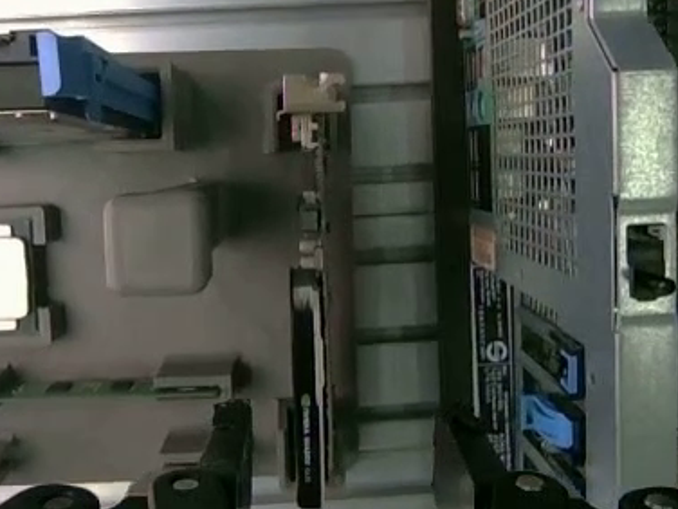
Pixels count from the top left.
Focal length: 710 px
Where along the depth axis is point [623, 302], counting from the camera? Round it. 7 inches.
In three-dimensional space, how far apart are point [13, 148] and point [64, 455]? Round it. 6 inches.
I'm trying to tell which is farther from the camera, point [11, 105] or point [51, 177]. Point [51, 177].
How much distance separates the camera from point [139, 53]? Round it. 13 inches.
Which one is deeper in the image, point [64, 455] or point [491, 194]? Point [64, 455].
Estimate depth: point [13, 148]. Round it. 13 inches.
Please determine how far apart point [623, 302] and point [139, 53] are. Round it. 10 inches.
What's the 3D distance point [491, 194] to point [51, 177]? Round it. 8 inches.
